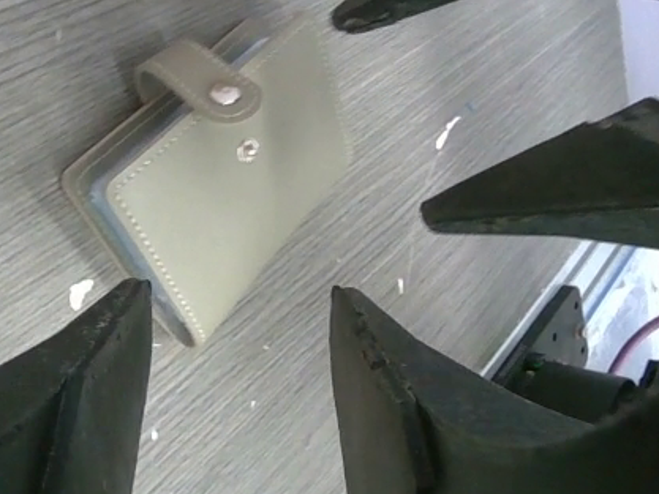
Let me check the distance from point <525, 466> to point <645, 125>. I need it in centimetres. approx 17.4 centimetres
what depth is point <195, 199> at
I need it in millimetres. Looks like 215 millimetres.
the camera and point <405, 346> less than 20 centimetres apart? yes
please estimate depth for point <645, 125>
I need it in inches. The camera is 7.8 inches from point <645, 125>.
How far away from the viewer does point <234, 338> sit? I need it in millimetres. 269 millimetres from the camera.
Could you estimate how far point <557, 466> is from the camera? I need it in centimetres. Roughly 4.7 centimetres.
